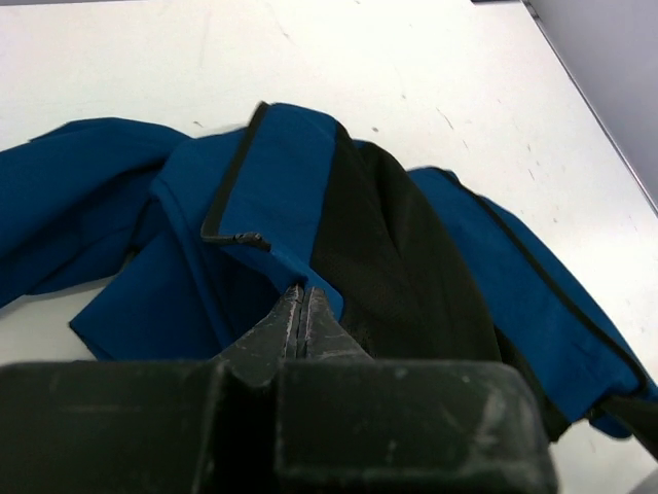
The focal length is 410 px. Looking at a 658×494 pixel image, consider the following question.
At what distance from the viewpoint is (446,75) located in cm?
55.8

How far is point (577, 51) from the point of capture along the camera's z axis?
67.6 cm

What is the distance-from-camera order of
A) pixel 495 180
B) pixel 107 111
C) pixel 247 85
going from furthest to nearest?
pixel 495 180, pixel 247 85, pixel 107 111

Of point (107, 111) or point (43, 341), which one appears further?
point (107, 111)

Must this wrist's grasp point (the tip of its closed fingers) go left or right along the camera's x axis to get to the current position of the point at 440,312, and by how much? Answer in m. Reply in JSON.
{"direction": "right", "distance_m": 0.095}

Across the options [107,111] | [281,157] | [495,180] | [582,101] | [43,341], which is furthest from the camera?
[582,101]

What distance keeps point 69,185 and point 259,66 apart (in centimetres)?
27.1

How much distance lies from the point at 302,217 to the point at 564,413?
262 millimetres

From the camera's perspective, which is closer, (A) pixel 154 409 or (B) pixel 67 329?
(A) pixel 154 409

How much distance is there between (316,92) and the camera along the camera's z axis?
480mm

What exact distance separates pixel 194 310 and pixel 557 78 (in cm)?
66.2

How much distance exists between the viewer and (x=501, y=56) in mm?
608

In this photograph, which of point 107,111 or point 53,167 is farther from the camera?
point 107,111

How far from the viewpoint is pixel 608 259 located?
53.2 centimetres

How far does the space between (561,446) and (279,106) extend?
44.2 centimetres

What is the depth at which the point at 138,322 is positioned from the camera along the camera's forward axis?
0.262m

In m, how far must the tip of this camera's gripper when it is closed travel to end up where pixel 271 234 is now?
0.086

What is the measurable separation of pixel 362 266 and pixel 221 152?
124 millimetres

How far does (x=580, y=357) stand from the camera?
0.326 meters

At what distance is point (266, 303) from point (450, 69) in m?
0.481

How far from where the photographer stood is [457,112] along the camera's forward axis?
1.771ft

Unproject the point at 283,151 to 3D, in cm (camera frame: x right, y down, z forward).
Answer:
(-2.6, -6.8, 27.8)

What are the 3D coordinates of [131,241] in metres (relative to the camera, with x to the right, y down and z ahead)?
(-0.152, -0.008, 0.322)

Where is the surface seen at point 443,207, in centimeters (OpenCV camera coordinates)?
(11.8, -4.2, 39.1)

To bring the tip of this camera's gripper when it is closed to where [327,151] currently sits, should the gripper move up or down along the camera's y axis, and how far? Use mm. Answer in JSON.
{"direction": "up", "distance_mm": 89}

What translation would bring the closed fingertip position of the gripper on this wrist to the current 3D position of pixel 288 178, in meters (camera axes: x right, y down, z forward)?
(-0.016, -0.064, 0.115)

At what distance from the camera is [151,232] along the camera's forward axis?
313mm
